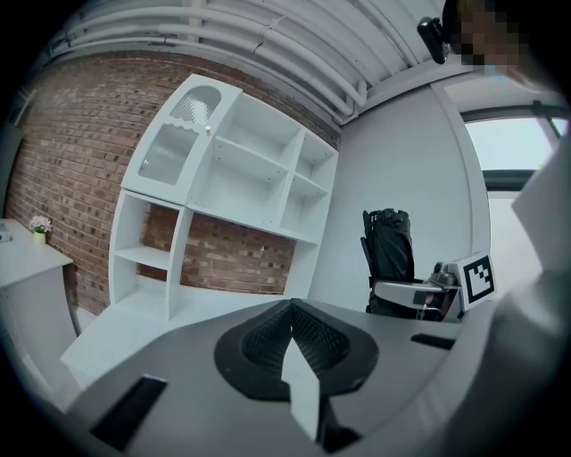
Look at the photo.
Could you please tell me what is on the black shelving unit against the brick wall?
The shelving unit is actually white rather than black, and its shelves look mostly empty.
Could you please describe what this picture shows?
This is a wide-angle view past a dark gripper in a room with a brick wall, white furniture, a plain light wall and pipes running along the ceiling.
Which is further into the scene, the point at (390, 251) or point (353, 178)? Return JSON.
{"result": "point (353, 178)"}
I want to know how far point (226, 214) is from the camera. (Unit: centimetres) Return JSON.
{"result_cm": 52.4}
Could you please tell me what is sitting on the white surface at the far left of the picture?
It is a small pot of pale flowers.
